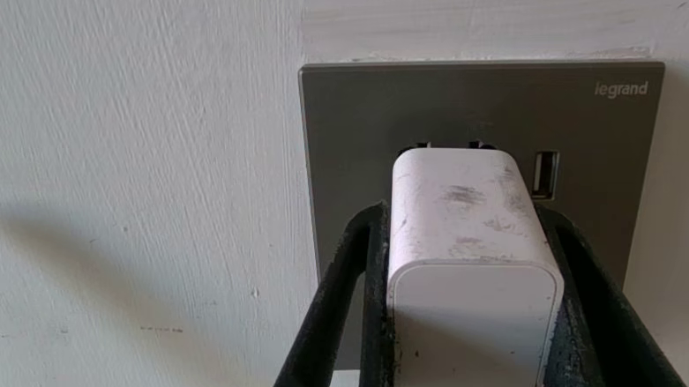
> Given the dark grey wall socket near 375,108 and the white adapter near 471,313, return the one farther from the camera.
I think the dark grey wall socket.
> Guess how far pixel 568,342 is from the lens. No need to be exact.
Close to 9 cm.
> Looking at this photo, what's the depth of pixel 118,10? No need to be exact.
Close to 15 cm.
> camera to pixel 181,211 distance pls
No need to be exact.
I'd estimate 17 cm.
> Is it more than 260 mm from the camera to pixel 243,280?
No.
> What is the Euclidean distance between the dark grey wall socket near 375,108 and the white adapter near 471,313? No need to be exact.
Estimated: 7 cm.
